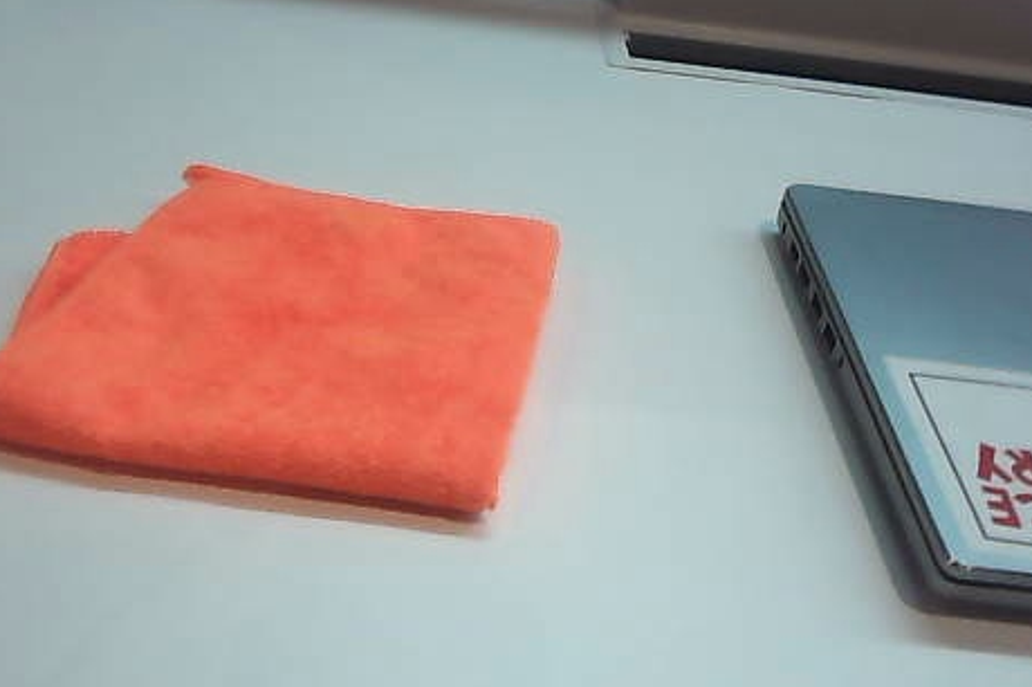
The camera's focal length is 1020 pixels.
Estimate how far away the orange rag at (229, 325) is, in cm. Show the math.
Physical size: about 16.5 cm
Endpoints: (30, 293), (528, 374)
Size in pixels = sqrt((528 - 30)^2 + (374 - 293)^2) = 505 px
Depth = focal length * physical size / size in pixels = 1020 * 16.5 / 505 = 33.3 cm
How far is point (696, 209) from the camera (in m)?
0.467
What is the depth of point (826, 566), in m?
0.296
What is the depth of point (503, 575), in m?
0.277
